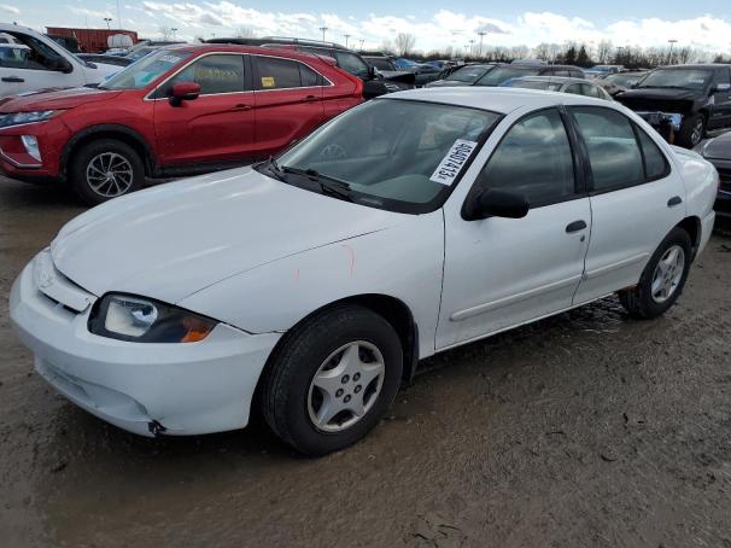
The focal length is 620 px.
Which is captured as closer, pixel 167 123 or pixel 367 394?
pixel 367 394

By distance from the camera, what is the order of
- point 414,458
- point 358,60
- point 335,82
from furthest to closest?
point 358,60 > point 335,82 > point 414,458

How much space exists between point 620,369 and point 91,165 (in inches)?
208

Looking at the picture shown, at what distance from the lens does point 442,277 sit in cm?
288

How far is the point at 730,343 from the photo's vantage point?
13.6ft

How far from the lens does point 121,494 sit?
2.46m

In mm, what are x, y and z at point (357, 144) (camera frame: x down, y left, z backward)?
(-741, 45, -3574)

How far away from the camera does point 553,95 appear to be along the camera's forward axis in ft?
12.1

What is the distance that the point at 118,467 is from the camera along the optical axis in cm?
261

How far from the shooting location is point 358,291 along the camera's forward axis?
258 centimetres

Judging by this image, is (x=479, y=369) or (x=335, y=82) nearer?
(x=479, y=369)

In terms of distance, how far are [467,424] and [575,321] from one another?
1682 millimetres

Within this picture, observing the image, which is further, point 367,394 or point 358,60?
point 358,60

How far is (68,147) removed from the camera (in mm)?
6115

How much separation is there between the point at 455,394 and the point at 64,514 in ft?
6.32

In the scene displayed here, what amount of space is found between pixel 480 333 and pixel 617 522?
110 centimetres

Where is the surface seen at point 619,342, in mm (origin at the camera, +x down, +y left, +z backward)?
(446, -1659, -4098)

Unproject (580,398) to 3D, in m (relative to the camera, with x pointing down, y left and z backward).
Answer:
(0.67, -1.16, -3.37)

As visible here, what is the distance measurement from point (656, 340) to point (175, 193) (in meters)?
3.17

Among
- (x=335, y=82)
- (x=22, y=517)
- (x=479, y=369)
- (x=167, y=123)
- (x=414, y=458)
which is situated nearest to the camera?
(x=22, y=517)

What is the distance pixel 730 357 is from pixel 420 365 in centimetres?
198

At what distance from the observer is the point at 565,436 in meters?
3.02

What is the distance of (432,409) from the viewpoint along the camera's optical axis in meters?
3.19
